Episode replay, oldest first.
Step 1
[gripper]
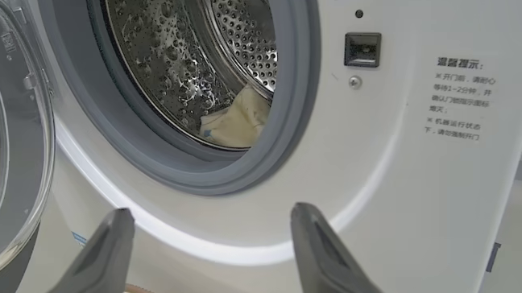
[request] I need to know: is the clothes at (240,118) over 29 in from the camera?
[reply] No.
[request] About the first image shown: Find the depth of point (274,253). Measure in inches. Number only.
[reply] 15.8
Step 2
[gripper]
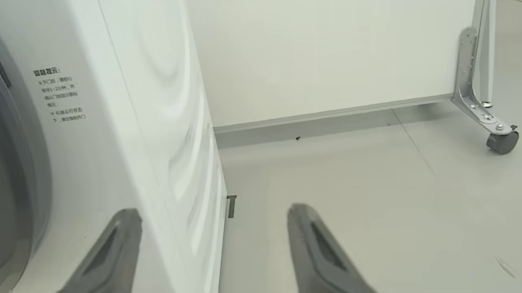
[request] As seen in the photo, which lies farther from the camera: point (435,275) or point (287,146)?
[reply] point (287,146)
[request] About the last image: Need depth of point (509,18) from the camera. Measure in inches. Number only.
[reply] 65.9
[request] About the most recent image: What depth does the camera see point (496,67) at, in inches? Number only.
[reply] 52.0
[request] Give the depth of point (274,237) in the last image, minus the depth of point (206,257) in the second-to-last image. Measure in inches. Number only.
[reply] 13.2
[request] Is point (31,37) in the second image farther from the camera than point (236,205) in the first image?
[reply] No.
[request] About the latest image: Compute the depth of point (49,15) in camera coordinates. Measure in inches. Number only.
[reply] 10.9
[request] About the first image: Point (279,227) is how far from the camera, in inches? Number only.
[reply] 15.6
